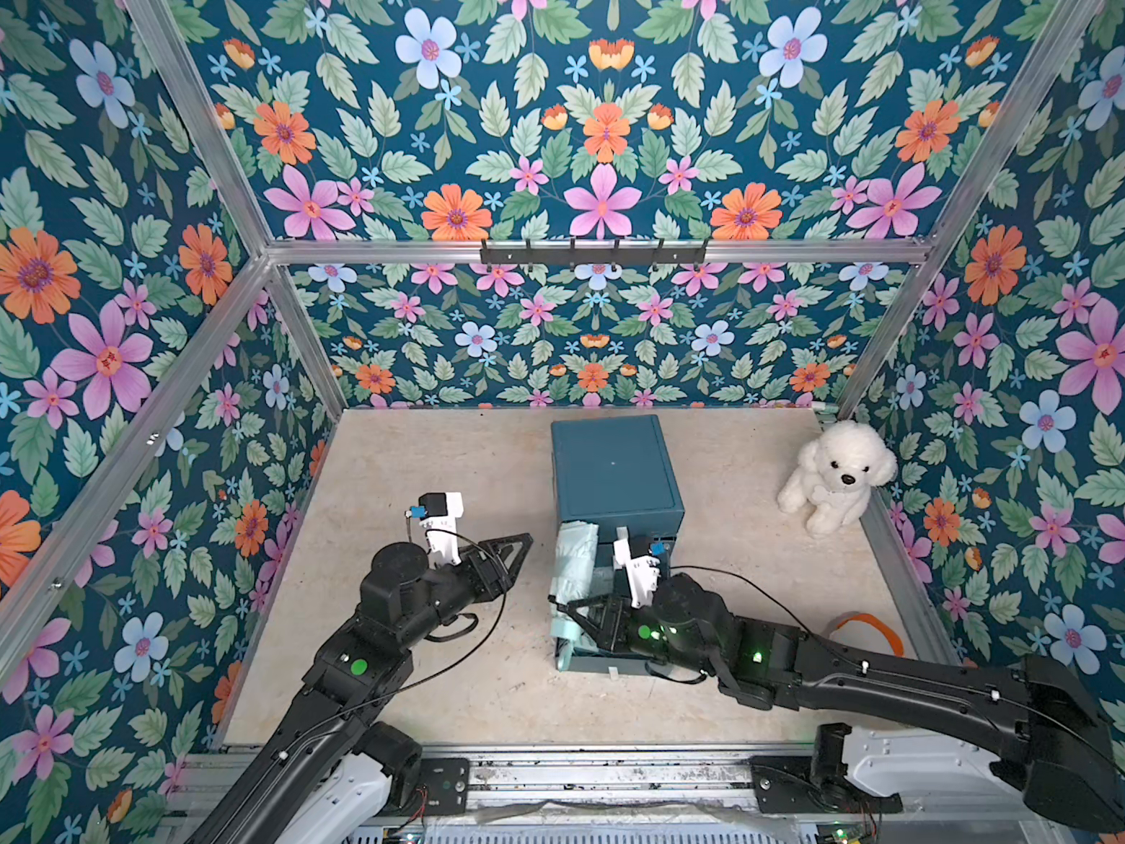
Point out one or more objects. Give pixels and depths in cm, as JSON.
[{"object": "white plush dog toy", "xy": [838, 472], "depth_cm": 90.6}]
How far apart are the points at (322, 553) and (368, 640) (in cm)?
49.3
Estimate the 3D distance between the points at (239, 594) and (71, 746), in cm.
32.1
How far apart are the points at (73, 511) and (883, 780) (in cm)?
95.8
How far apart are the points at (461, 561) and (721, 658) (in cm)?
31.0
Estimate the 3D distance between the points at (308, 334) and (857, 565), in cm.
116.3
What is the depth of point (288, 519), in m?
1.068
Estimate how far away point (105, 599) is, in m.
0.660
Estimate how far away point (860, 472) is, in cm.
89.6
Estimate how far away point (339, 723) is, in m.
0.485
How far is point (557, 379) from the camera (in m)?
1.203
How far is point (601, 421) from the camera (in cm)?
90.2
